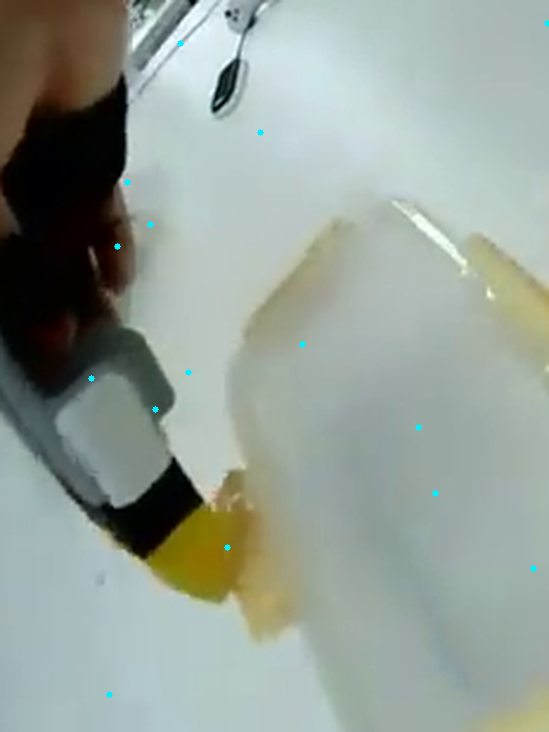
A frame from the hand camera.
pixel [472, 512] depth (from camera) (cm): 18
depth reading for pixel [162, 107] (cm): 89
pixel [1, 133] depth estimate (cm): 8
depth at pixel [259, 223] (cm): 39
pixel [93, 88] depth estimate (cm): 11
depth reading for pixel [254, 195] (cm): 41
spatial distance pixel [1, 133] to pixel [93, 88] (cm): 3
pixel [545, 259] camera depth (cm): 18
